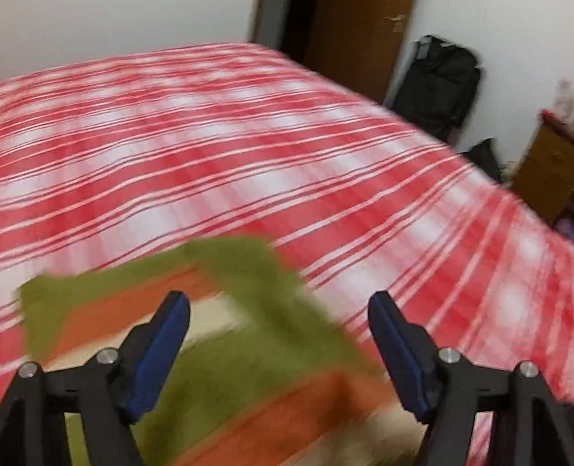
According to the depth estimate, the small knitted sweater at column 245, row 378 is 17.6 cm from the camera.
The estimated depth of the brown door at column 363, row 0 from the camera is 181.2 cm.
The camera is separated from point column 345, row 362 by 19.9 cm.
